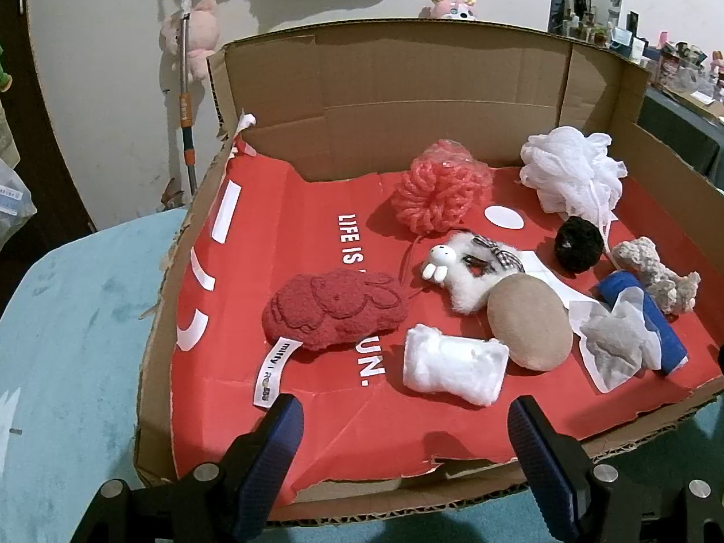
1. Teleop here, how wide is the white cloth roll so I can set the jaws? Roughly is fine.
1 inch
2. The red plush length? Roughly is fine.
3 inches
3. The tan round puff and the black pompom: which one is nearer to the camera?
the tan round puff
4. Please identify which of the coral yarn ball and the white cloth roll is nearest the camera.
the white cloth roll
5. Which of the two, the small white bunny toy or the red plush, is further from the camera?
the small white bunny toy
